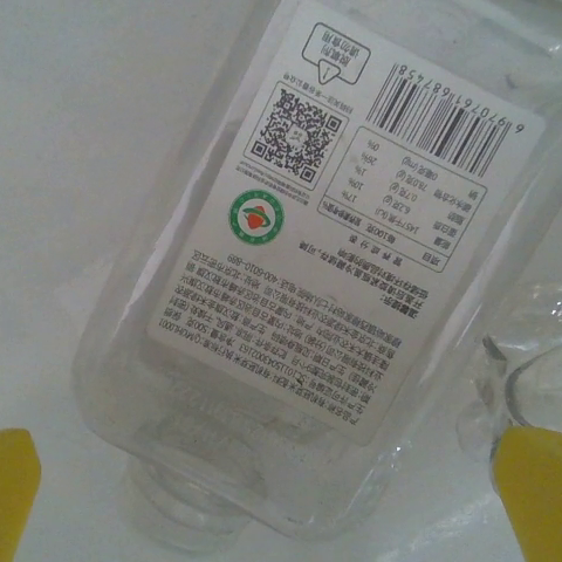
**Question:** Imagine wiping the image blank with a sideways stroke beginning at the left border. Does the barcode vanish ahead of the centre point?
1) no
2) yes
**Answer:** 1

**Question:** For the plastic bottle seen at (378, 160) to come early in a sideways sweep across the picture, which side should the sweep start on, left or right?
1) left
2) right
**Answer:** 2

